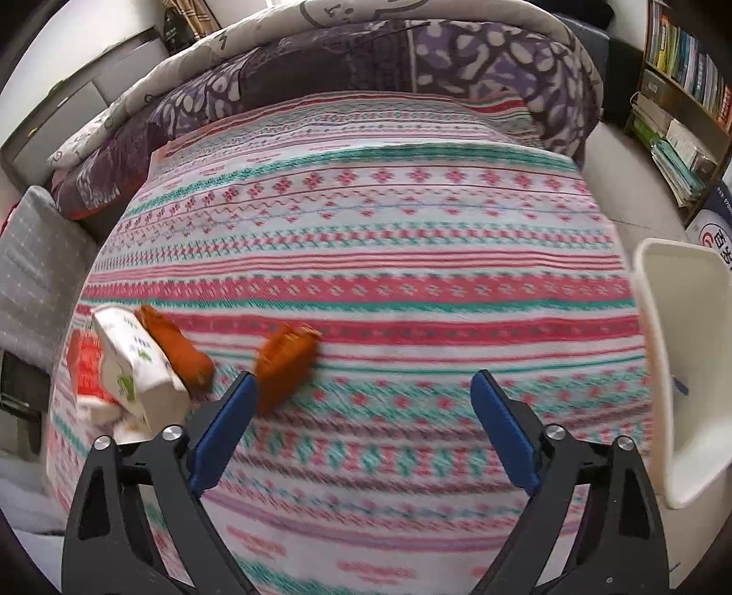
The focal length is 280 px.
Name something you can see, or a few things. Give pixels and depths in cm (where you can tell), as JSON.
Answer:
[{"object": "cover", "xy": [366, 229], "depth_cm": 19.0}, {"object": "white carton", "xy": [137, 365], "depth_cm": 12.0}, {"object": "red carton", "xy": [87, 365]}, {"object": "bookshelf", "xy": [678, 78]}, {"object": "white bin", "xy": [687, 365]}]

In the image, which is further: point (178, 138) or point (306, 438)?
point (178, 138)

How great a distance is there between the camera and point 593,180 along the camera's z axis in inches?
20.05

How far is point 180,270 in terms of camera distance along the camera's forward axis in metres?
0.21

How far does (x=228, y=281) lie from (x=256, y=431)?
4.38 inches

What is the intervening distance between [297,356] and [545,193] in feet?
0.70

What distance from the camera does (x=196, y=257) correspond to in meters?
0.21

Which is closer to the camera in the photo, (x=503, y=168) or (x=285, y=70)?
(x=503, y=168)

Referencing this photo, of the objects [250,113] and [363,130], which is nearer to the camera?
[363,130]

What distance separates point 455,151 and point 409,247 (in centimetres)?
10.3

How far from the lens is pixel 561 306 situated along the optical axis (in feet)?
0.46

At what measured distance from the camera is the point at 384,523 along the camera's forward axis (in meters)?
0.11

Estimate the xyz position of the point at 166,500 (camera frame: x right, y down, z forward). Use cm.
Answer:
(-4.6, 4.6, 4.0)

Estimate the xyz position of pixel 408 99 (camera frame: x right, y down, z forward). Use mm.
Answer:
(52, -248, 283)

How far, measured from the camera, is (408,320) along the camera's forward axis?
156 millimetres

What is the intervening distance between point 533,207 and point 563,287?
0.226 feet

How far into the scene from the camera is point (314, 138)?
0.25 meters

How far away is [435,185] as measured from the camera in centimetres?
19.6
